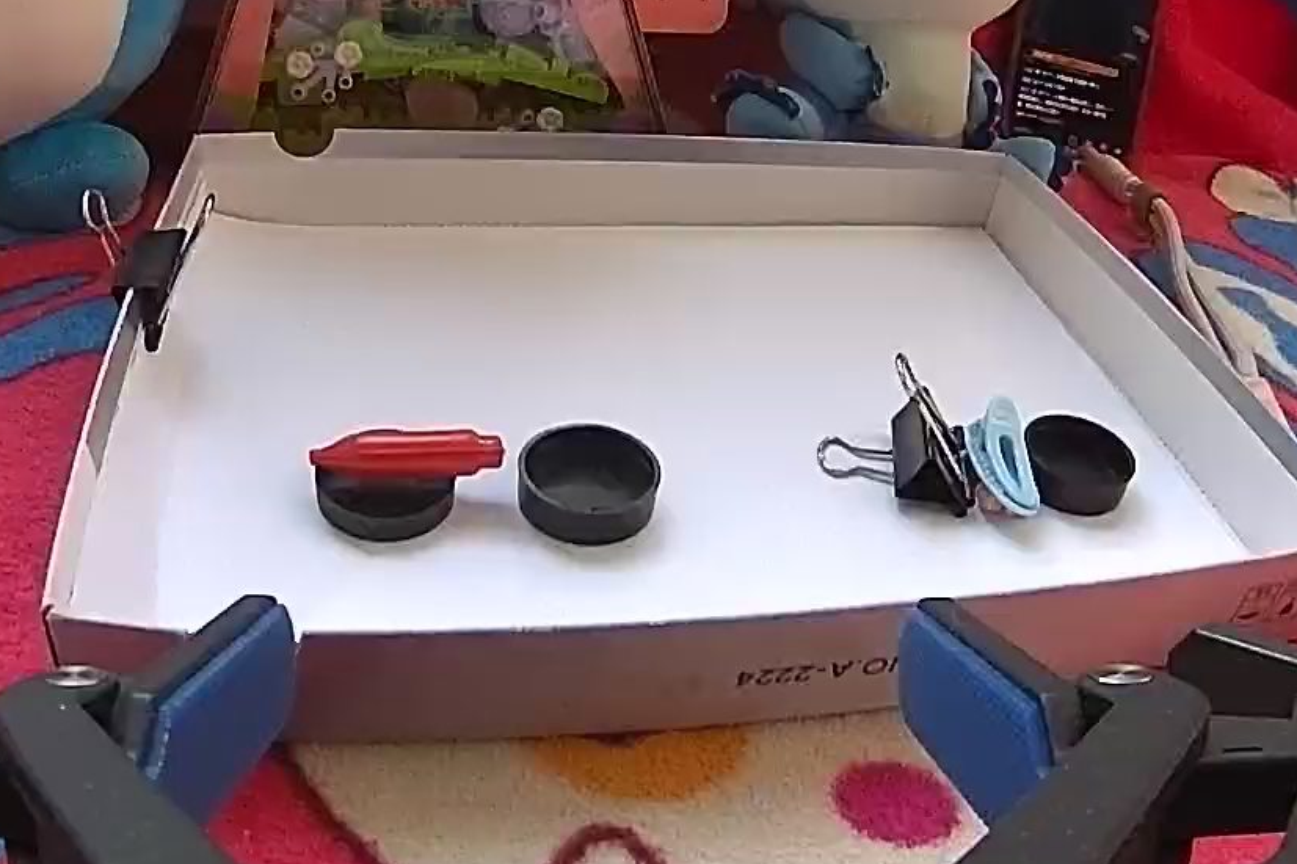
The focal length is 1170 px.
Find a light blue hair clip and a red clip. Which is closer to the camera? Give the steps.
Light blue hair clip: at (998, 442), depth: about 30.6 cm
Red clip: at (388, 457), depth: about 27.2 cm
Comparison: 27.2 < 30.6
Answer: red clip
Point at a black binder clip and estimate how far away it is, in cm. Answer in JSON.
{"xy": [919, 464], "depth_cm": 29.5}
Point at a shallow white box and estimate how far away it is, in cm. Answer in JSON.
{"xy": [728, 301], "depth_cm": 38.1}
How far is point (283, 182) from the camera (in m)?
0.39
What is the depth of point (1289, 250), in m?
0.47
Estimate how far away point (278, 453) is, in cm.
28.9
